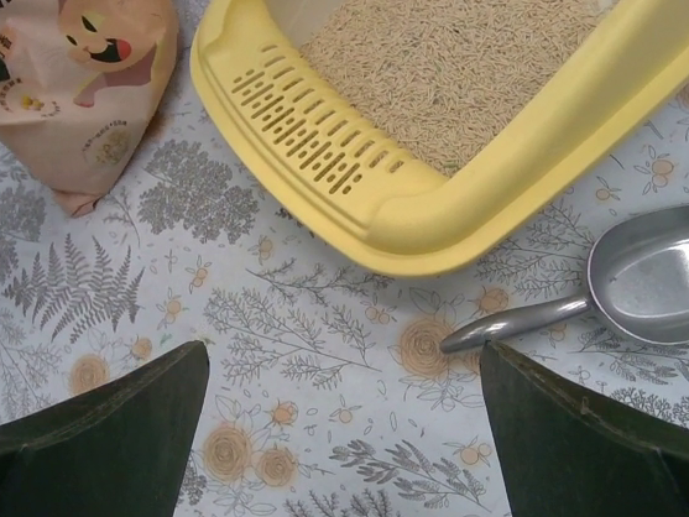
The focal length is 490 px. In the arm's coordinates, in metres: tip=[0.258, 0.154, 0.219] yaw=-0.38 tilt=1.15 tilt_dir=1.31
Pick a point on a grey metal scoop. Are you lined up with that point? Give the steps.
Grey metal scoop: at (664, 271)
Where the gripper would land if lowered straight down: (425, 389)
Gap right in the image ≈ 0.160 m
Gap up in the image ≈ 0.074 m
Image right, in the arm's axes = (cos(yaw), sin(yaw)) = (cos(-0.38), sin(-0.38)) = (0.929, -0.371)
Image up, in the arm's axes = (-sin(yaw), cos(yaw)) = (0.371, 0.929)
Move = gap right × image right + gap up × image up = 0.160 × (0.929, -0.371) + 0.074 × (0.371, 0.929) = (0.176, 0.009) m
Target = tip + move = (0.258, 0.154) + (0.176, 0.009) = (0.434, 0.163) m
Length of the move = √(0.176² + 0.009²) = 0.176 m
Lined up (within 0.02 m)? 0.176 ≥ 0.02, so no
